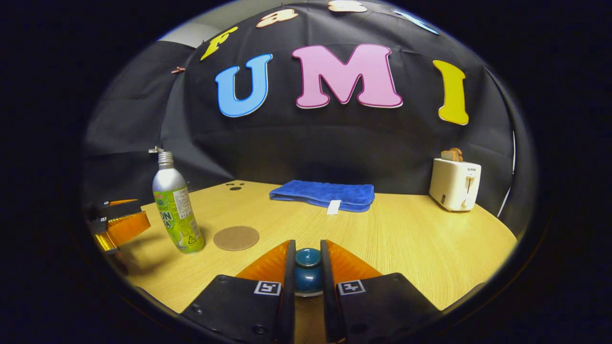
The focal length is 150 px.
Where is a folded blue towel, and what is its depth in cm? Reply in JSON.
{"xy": [325, 195], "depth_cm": 52.2}
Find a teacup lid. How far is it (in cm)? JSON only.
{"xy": [308, 272], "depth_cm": 9.4}
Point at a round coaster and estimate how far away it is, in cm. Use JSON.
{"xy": [236, 237], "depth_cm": 26.3}
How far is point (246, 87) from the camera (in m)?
0.548
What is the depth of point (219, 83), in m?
0.572
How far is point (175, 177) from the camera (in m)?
0.175
